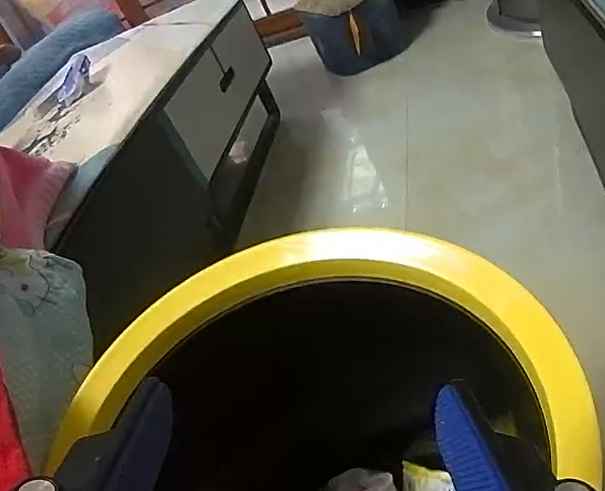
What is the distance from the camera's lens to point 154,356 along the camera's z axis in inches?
11.70

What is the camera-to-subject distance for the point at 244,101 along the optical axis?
1.308 m

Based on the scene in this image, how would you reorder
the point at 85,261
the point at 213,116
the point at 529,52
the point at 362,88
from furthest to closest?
the point at 362,88 > the point at 529,52 > the point at 213,116 > the point at 85,261

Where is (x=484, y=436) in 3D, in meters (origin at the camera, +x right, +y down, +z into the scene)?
(0.035, 0.037, 0.091)

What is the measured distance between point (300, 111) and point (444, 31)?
22.52 inches

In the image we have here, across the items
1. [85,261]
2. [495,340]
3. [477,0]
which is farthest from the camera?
[477,0]

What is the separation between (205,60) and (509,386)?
3.500 feet

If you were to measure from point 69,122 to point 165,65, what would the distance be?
0.229 metres

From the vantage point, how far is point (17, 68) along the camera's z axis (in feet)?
5.505

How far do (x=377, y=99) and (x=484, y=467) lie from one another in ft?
4.697

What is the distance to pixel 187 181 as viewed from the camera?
101.4 centimetres

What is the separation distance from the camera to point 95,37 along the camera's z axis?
73.29 inches

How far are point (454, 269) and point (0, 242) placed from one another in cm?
35.2

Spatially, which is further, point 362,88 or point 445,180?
point 362,88

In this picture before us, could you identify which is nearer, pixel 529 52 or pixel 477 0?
pixel 529 52

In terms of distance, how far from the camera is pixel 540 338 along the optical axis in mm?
200

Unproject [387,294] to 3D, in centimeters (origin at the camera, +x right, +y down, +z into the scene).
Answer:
(4.6, 2.6, 27.9)

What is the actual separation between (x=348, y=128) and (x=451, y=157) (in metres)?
0.337

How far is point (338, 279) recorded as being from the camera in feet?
0.946

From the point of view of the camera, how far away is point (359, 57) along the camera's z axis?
5.043ft

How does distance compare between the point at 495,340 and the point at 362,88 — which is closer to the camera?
the point at 495,340

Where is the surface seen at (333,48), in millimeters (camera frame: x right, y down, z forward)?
(96, -614, 1544)

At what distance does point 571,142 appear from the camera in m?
1.018
